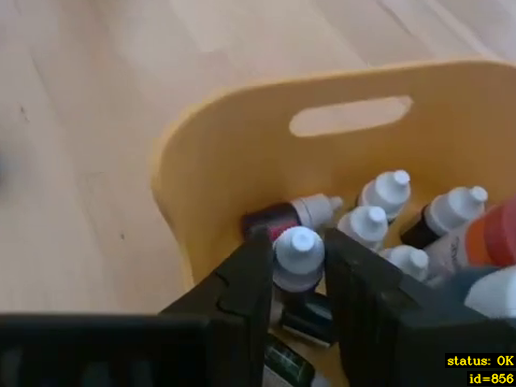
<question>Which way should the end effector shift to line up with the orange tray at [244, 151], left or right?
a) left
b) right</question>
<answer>a</answer>
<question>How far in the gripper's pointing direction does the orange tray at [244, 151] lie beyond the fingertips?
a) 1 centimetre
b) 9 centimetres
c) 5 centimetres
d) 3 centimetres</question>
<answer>d</answer>
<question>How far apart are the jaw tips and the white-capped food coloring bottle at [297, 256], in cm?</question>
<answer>1 centimetre</answer>
